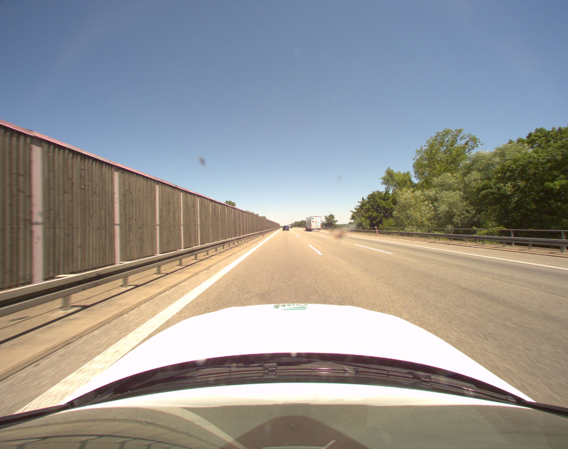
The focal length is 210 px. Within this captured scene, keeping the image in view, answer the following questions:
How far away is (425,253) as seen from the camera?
11.2m

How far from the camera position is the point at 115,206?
20.8 feet

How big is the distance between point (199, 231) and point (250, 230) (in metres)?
17.4

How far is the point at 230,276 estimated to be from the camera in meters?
6.49

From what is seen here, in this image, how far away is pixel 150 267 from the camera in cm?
536

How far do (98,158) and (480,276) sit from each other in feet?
36.7

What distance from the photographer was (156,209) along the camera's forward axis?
27.2ft

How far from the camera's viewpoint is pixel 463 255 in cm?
1025

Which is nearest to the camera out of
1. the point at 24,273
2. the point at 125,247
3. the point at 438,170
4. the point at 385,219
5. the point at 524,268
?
the point at 24,273

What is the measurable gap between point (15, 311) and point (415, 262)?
33.7ft

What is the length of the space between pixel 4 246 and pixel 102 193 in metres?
2.40

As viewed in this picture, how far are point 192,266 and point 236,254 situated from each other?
374 cm

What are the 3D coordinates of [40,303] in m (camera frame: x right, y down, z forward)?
(-3.47, 1.11, 2.98)

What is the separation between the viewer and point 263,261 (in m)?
9.04

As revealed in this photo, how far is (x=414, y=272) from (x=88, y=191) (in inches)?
373

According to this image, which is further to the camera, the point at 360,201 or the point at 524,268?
the point at 360,201

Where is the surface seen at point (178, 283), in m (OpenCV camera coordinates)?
(-2.92, 1.58, 5.67)

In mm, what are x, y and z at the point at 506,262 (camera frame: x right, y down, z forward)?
(8676, 1524, 8453)

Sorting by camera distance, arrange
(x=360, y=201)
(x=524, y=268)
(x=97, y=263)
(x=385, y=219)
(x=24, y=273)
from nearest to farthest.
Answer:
(x=24, y=273)
(x=97, y=263)
(x=524, y=268)
(x=385, y=219)
(x=360, y=201)

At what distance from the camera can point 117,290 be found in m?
4.83

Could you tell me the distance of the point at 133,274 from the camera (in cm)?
476

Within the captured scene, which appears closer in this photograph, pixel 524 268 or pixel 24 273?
pixel 24 273

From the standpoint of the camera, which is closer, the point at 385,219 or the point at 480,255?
the point at 480,255
